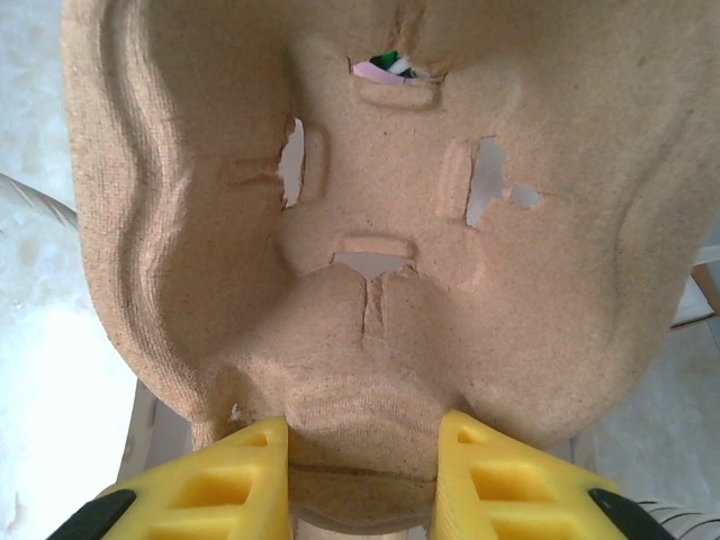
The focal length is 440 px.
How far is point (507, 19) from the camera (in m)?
0.074
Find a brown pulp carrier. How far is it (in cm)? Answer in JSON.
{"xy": [371, 225], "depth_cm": 10.3}
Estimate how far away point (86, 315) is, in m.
0.362
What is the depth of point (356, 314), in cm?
9.6
